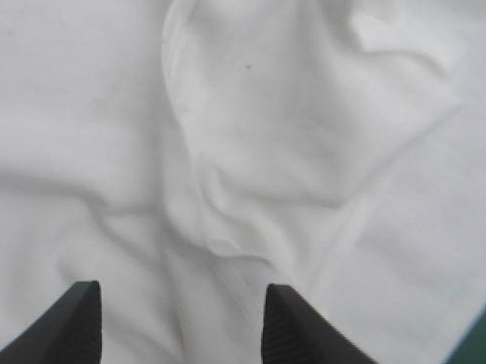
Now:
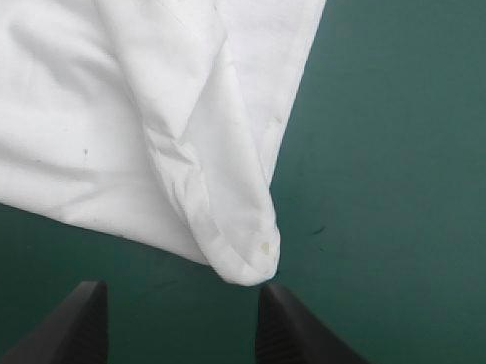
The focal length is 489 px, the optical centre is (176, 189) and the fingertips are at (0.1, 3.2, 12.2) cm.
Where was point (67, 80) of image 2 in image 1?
[121, 339]
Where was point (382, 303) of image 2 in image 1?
out of view
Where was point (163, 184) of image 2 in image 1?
out of view
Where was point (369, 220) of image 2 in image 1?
out of view
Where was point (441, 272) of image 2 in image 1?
out of view
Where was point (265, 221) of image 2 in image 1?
out of view
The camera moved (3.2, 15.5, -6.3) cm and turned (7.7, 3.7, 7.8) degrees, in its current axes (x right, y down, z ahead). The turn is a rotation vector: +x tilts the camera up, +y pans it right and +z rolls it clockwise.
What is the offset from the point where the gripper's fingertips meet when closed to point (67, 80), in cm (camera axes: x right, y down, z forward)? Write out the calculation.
Match in image 1: (121, 339)
Lens distortion: small
Corrected for the turn = (121, 339) rotated by (-7.7, -3.7, -7.8) degrees = (112, 425)
Parallax in y = 425 - 80 = 345 px
Pixels from centre = 425 - 189 = 236 px
Depth = (focal length * move down - pixels from centre * move ahead) / parallax = (489 * 15.5 - 236 * (-6.3)) / 345 = (7579.5 - (-1486.8)) / 345 = 9066.3 / 345 = 26.3 cm
Right of the camera = (x - centre x) * depth / focal length = (67 - 176) * 26.3 / 489 = -5.9 cm
Down from the camera = (y - centre y) * depth / focal length = (80 - 189) * 26.3 / 489 = -5.9 cm
From the fingertips = (right, down, depth) - fingertips = (-5.9, -5.9, 26.3) - (0.1, 3.2, 12.2) = (-6.0, -9.1, 14.1) cm
Between the fingers? no
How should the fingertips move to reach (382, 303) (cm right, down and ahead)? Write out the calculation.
Match in image 1: out of view, so can't triangulate
Estimated depth: about 25.5 cm
Right of the camera = (x - centre x) * depth / focal length = (382 - 176) * 25.5 / 489 = 10.7 cm
Down from the camera = (y - centre y) * depth / focal length = (303 - 189) * 25.5 / 489 = 5.9 cm
From the fingertips = (right, down, depth) - fingertips = (10.7, 5.9, 25.5) - (0.1, 3.2, 12.2) = (10.6, 2.7, 13.3) cm
Between the fingers? no
